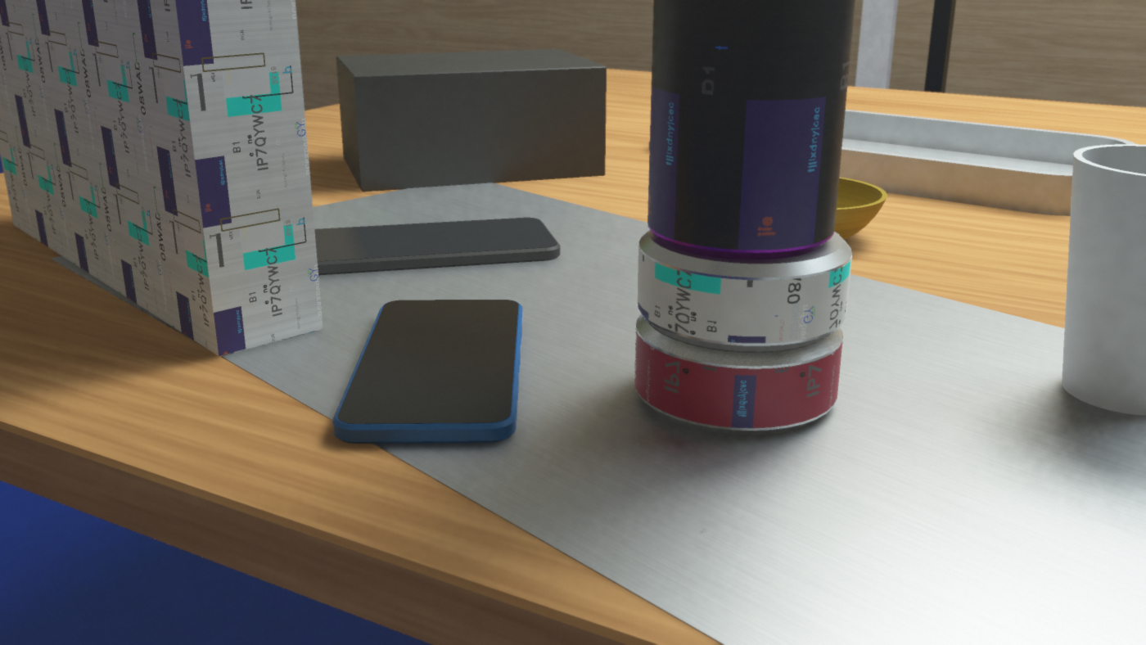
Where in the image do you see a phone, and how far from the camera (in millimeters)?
(435, 374), 456 millimeters

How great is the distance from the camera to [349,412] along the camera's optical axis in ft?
1.378

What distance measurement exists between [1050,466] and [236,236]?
1.155 ft

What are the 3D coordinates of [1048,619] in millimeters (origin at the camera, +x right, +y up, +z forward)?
(137, -86, 310)

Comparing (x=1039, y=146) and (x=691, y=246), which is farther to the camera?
(x=1039, y=146)

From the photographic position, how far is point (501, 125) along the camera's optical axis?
81.5 cm

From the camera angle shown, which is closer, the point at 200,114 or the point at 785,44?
the point at 785,44

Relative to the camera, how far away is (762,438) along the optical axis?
419mm

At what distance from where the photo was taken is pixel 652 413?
439 millimetres

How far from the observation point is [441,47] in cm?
446.6

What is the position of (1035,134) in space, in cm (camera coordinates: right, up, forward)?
(38.4, 15.6, 89.1)

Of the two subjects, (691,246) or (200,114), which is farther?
(200,114)

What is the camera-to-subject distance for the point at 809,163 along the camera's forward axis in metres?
0.390

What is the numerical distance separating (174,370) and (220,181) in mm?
87

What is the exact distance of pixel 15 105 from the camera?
641 millimetres

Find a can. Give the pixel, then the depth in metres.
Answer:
(744, 296), 0.397 metres

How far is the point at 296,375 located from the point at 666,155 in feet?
0.636

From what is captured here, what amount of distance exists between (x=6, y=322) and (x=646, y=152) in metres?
0.552

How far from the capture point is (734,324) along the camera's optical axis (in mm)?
402
